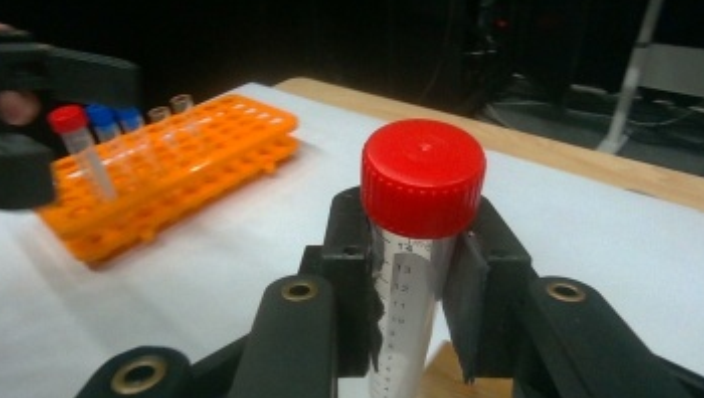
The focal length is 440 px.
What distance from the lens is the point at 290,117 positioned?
1.525ft

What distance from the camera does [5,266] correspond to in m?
0.370

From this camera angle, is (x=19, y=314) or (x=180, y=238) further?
(x=180, y=238)

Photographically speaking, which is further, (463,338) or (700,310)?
(700,310)

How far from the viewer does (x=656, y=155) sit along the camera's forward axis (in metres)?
1.538

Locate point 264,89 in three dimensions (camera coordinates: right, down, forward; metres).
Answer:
(-0.132, -0.167, 0.667)

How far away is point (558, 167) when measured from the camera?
1.533ft

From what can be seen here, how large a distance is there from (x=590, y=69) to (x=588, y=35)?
5.70 inches

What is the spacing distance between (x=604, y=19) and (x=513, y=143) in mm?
1644

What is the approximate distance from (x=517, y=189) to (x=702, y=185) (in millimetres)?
194

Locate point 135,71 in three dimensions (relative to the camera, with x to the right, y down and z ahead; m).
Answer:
(-0.111, -0.066, 0.226)

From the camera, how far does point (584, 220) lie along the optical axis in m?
0.368

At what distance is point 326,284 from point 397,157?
0.82 inches

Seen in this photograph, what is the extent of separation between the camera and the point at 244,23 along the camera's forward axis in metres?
1.454

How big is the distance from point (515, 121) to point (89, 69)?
1834 mm

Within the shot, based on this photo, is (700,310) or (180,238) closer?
(700,310)

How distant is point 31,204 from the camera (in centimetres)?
14.8

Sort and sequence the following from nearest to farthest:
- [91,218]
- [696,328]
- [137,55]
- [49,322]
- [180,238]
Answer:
1. [696,328]
2. [49,322]
3. [91,218]
4. [180,238]
5. [137,55]

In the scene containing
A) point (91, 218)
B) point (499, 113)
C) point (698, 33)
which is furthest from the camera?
point (499, 113)

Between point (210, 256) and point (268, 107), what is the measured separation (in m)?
0.197

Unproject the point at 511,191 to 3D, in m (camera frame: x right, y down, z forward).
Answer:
(0.152, -0.007, 0.409)

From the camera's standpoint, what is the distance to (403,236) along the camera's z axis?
6.4cm

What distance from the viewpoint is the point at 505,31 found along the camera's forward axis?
1993mm
